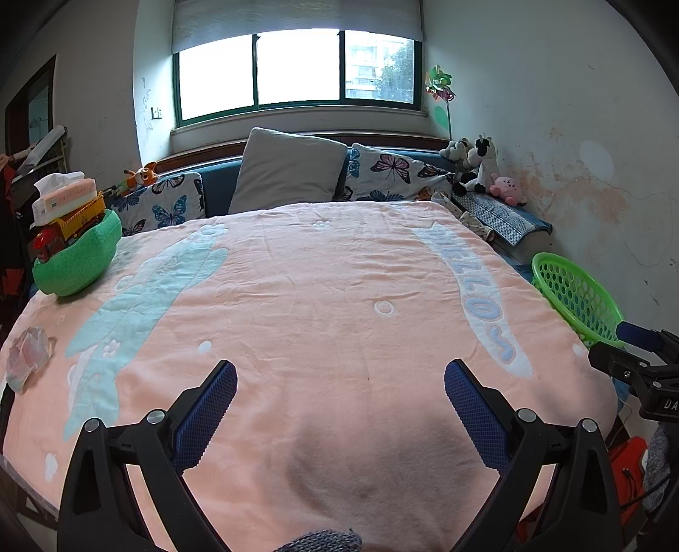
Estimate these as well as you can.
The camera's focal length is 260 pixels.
> Compute the depth of the surface at 217,471 in camera coordinates.
[A] 29.9 inches
[B] 6.4 inches
[C] 13.9 inches
[D] 3.0 inches
B
> Compute the depth of the surface at 472,175 in camera coordinates.
[A] 22.8 inches
[B] 33.3 inches
[C] 48.7 inches
[D] 15.6 inches
C
> Compute the depth of the surface at 494,319 in camera coordinates.
[A] 3.4 inches
[B] 6.5 inches
[C] 23.3 inches
[D] 12.3 inches
D
> Compute the depth of the surface at 267,470 in camera coordinates.
[A] 12.7 inches
[B] 6.7 inches
B
> Compute the depth of the surface at 196,213 in camera coordinates.
[A] 28.9 inches
[B] 18.5 inches
[C] 45.2 inches
C
